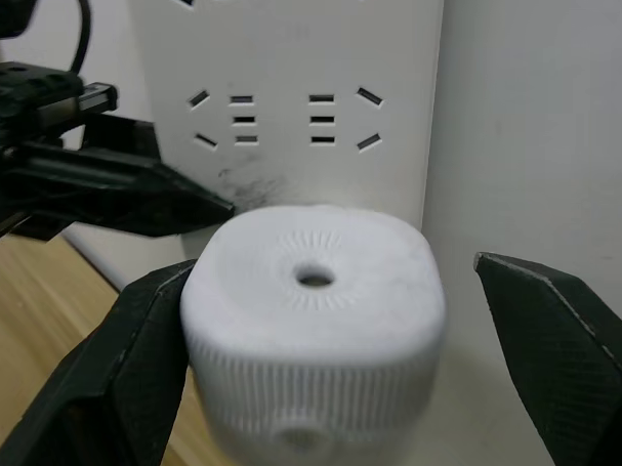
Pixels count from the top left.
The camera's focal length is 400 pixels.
The distance from the camera to the heater @ [315, 310] is 3.0 inches.
The estimated depth of the spot at pixel [246, 445] from the camera is 2.9 inches.
Looking through the camera, the spot at pixel [545, 298] is about 2.9 inches away.
The scene depth at the spot at pixel [325, 416] is 2.7 inches.
Along the camera's viewing axis, the spot at pixel [200, 308] is 2.9 inches out.
The distance from the camera to the spot at pixel [324, 266] is 3.5 inches.
